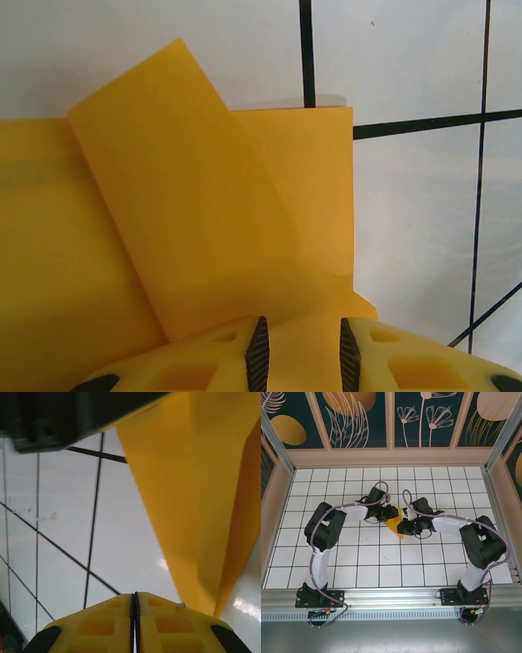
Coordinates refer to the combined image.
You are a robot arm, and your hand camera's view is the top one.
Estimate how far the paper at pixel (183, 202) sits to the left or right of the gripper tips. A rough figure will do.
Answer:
1 inch left
